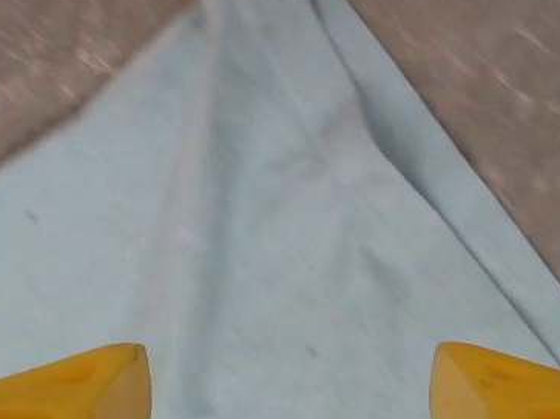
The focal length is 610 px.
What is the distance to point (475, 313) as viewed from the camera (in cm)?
20.2

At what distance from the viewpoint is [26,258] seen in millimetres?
232

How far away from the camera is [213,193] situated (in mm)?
212

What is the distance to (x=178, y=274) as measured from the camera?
22.1 centimetres

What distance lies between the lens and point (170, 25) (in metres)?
0.204

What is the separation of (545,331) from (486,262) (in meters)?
0.029

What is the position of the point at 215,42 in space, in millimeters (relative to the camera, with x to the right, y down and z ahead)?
(-22, -57, 202)

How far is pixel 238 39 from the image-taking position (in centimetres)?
20.0

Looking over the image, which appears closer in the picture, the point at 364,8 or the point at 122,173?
the point at 364,8

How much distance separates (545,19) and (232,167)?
11.2cm

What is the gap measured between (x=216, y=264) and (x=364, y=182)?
0.060m

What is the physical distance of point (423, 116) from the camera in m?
0.193

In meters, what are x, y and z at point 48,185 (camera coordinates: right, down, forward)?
(-0.086, -0.009, 0.224)

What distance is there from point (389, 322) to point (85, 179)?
0.119 m

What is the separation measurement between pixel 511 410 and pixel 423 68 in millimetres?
139

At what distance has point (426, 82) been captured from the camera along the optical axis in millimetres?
191

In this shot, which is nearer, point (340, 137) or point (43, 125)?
point (340, 137)

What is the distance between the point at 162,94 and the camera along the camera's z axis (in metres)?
0.209

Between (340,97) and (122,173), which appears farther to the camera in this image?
(122,173)

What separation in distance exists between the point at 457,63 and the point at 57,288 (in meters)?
0.165

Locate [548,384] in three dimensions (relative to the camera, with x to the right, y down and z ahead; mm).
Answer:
(34, 22, 77)
